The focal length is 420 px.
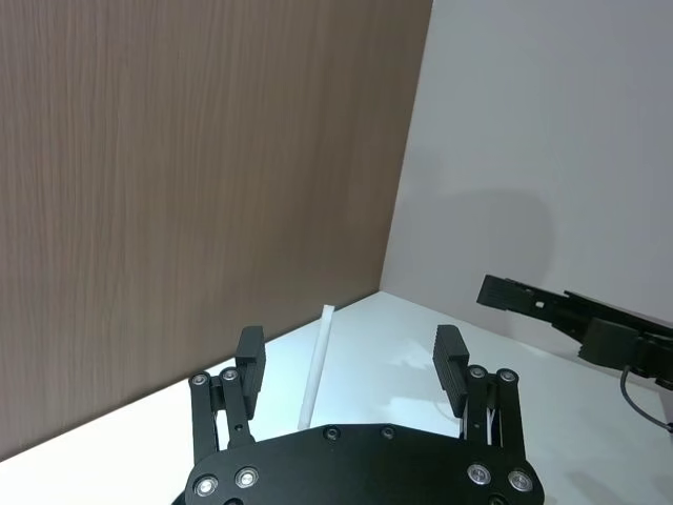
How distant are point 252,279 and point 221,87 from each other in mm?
238

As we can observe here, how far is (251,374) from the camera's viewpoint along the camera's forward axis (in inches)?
6.48

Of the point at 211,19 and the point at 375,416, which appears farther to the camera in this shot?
the point at 375,416

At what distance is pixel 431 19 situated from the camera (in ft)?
2.364

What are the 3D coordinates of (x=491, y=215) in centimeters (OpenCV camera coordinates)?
(27.8, -7.0, 73.6)

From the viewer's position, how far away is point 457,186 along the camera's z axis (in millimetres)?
756

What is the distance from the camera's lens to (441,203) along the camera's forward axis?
0.779 m

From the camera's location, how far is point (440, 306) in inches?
32.40

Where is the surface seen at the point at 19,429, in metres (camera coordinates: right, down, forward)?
(-0.270, 0.150, 0.350)

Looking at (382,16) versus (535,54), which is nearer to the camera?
(382,16)

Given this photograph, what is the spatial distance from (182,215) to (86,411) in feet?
0.698

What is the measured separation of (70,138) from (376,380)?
438 mm

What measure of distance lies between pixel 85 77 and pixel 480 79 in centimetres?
60.5

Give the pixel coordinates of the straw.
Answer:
(315, 369)

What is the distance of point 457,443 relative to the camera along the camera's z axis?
13.3 cm

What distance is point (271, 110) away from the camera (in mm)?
481

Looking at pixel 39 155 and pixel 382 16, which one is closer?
pixel 39 155

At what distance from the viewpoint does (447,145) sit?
2.461 feet
